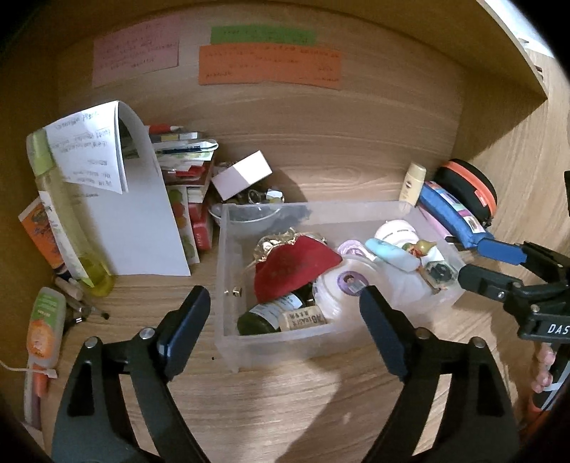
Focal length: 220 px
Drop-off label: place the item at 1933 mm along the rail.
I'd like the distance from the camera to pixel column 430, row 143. About 35.0 cm
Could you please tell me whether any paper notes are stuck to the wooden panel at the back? Yes, there are paper notes stuck to the wooden panel at the back.
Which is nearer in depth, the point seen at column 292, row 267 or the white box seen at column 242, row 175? The point seen at column 292, row 267
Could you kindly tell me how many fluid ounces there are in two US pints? There are 32 US fluid ounces in two US pints.
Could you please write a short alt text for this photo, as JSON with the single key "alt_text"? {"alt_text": "A clear bin of assorted small items on a wooden surface, with black gripper fingers in the foreground"}
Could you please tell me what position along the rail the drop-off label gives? The label gives a position of 1933 mm along the rail.
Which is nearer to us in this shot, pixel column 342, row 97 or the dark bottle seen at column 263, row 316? The dark bottle seen at column 263, row 316
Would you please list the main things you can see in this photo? I can see a clear bin holding a red item, a dark bottle and other small objects, along with a tall bottle, white paper, a stack of items, a small white box, a round black and orange item and black gripper parts.
